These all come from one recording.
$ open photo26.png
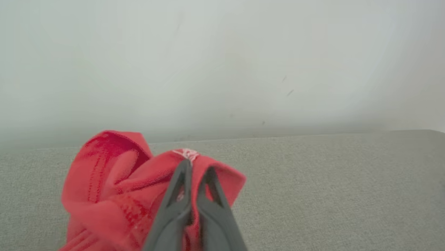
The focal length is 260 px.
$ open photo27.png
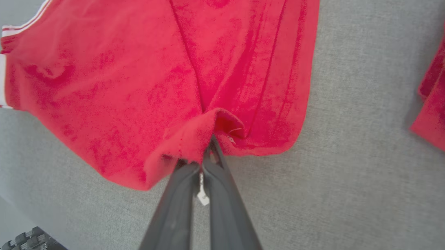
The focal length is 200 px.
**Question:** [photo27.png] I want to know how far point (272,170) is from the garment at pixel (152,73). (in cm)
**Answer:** I'd say 13.7cm.

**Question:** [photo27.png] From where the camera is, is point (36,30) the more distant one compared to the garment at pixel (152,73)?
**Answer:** yes

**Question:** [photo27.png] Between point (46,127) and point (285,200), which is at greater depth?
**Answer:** The farther one is point (46,127).

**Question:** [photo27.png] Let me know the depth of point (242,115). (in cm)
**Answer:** Approximately 16.4cm.

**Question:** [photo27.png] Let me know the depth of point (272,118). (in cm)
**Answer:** Depth: 16.3cm.

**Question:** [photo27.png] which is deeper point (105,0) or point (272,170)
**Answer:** That's point (105,0).

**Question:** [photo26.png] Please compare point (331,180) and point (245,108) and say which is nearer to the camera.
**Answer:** Closer: point (331,180)

